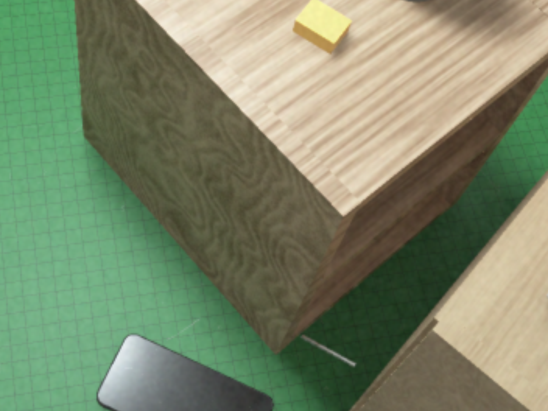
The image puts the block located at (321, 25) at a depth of 70.0 cm.
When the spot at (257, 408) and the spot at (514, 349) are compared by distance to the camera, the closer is the spot at (514, 349).
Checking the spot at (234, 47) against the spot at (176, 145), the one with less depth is the spot at (234, 47).
